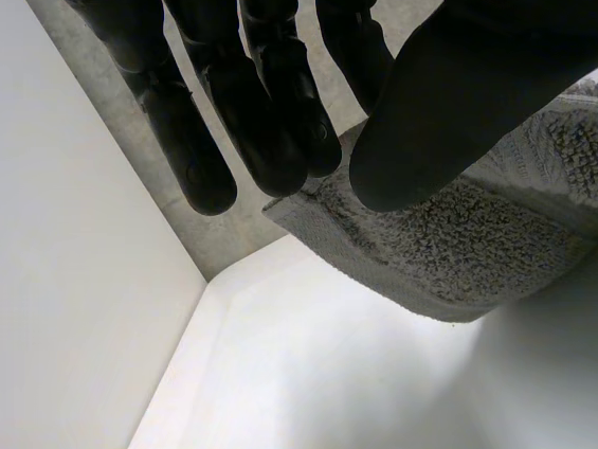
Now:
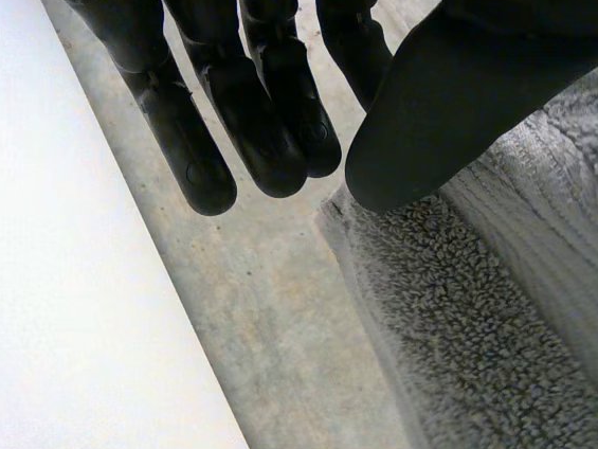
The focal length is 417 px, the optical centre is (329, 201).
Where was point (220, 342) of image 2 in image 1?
[83, 52]
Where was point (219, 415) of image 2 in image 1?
[86, 119]
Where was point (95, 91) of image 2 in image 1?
out of view
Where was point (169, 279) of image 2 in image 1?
out of view
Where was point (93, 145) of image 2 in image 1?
out of view
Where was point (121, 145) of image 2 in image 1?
out of view
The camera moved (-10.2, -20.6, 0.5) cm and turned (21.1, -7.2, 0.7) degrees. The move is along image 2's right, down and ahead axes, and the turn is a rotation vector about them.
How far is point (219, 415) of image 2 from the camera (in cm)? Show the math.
Same point in image 1: (86, 119)
Lens distortion: small
Without the rotation = (86, 119) rotated by (-21.1, 7.2, -0.7) degrees = (152, 277)
Disparity in y = 277 − 415 = -138 px
Pixels from centre = 277 − 201 = 76 px
Depth = (focal length × move down − pixels from centre × move ahead) ÷ disparity = (417 × (-20.6) − 76 × 0.5) ÷ (-138) = (-8590.2 − 38) ÷ (-138) = -8628.2 ÷ (-138) = 62.5 cm
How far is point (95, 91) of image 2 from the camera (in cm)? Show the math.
Same point in image 1: out of view, so can't triangulate
Depth by eye ≈ 75.8 cm
